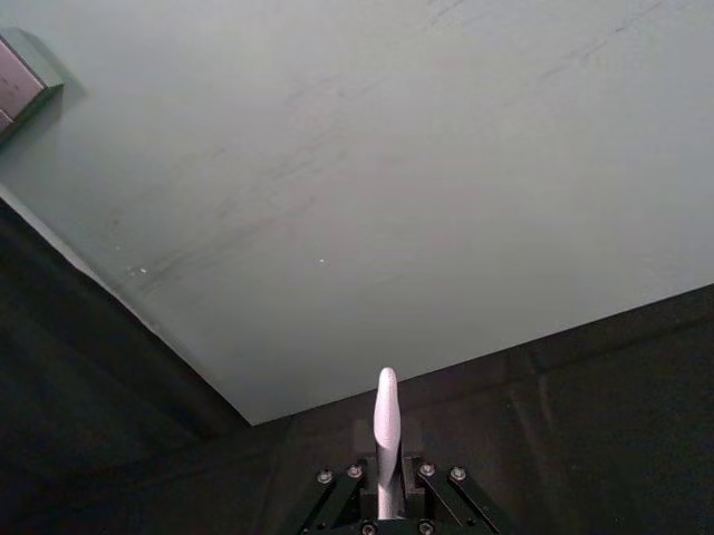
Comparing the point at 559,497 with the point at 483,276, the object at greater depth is the point at 483,276.
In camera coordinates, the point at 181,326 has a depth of 89.3 centimeters.
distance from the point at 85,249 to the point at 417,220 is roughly 62.1 centimeters
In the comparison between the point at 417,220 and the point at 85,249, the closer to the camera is the point at 417,220.
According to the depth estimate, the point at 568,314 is 75.0 centimeters from the camera.
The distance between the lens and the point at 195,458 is 55.7 centimeters.
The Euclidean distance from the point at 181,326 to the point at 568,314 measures 73.5 centimeters.
